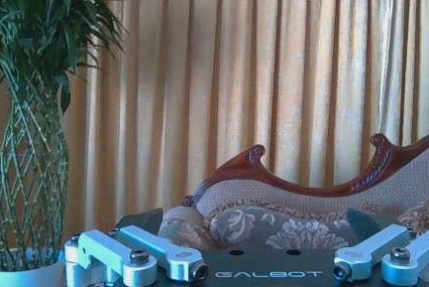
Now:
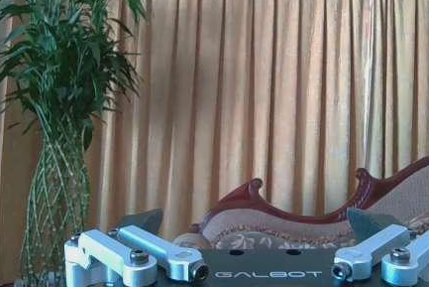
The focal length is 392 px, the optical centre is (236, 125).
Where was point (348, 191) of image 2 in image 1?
[362, 159]
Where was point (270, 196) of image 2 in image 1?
[274, 163]
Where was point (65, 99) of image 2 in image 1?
[33, 53]
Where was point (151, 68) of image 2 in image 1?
[139, 19]
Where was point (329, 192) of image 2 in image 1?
[340, 159]
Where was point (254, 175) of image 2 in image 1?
[255, 141]
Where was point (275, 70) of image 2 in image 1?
[281, 21]
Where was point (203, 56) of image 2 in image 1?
[199, 5]
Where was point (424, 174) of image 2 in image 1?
out of view
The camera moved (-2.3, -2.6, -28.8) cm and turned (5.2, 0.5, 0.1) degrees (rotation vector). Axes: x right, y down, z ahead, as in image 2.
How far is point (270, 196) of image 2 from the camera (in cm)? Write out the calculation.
In image 1: (274, 163)
Lens distortion: small
Without the rotation = (274, 163) rotated by (-5.2, -0.5, -0.1) degrees = (271, 199)
Shift in y = 199 − 196 = 3 px, too small to triangulate
Estimated depth ≈ 263.3 cm
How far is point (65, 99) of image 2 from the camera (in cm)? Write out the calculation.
In image 1: (33, 53)
Lens distortion: small
Without the rotation = (33, 53) rotated by (-5.2, -0.5, -0.1) degrees = (31, 89)
Shift in x = 31 − 65 = -34 px
Pixels from centre = 31 − 236 = -205 px
Depth = (focal length × move right − pixels from centre × move ahead) ÷ shift = (392 × (-2.3) − (-205) × (-28.8)) ÷ (-34) = (-901.6 − 5904) ÷ (-34) = -6805.6 ÷ (-34) = 200.2 cm
